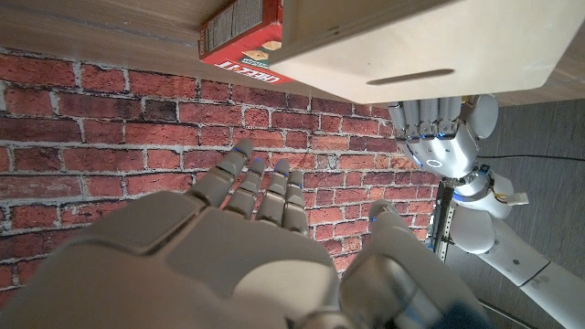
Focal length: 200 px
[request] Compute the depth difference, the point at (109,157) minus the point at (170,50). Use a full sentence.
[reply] The point at (109,157) is more remote from the camera than the point at (170,50) by 6.6 inches.
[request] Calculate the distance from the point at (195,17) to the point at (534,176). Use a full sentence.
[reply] The 3D distance between the point at (195,17) and the point at (534,176) comes to 98.1 inches.
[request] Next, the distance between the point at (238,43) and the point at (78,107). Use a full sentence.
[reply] The actual distance between the point at (238,43) and the point at (78,107) is close to 24.3 inches.
